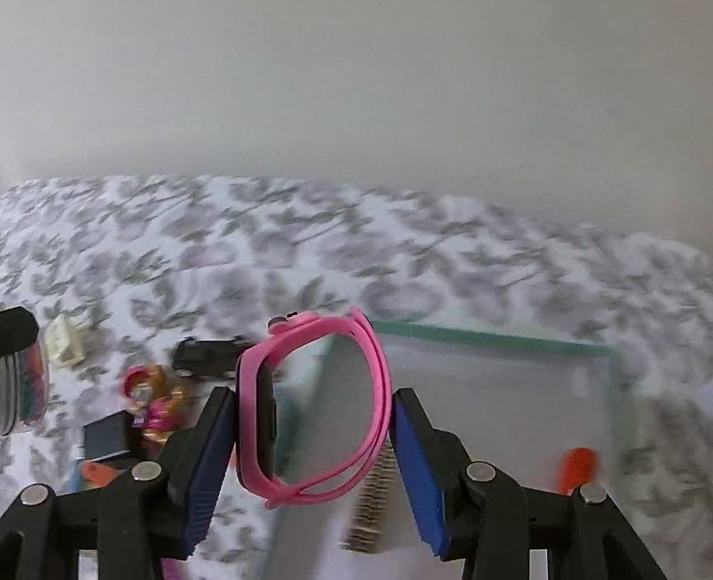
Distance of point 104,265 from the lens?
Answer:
40.6 cm
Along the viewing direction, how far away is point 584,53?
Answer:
28.9 cm
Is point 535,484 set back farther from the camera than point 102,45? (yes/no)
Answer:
No
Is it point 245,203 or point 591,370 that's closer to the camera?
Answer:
Point 591,370
